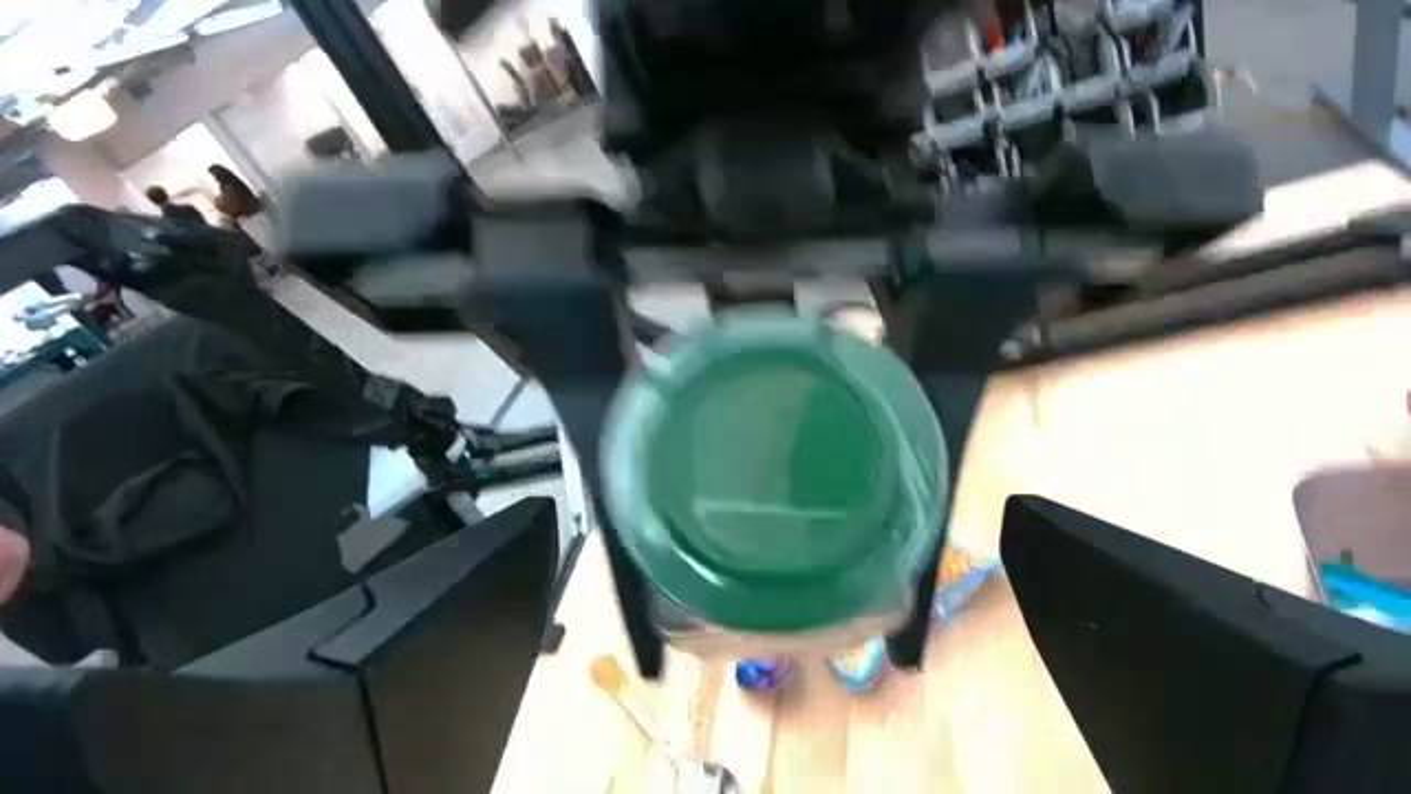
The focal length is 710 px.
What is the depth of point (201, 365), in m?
1.185
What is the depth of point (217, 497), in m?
1.166
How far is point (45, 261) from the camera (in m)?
0.549
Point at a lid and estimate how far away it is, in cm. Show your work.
Pixel: (772, 462)
Edges: (602, 479), (946, 479)
Apparent size = 946 - 602 = 344 px
True size ~ 4.5 cm
Distance from the camera = focal length * true size / apparent size = 710 * 4.5 / 344 = 9.3 cm
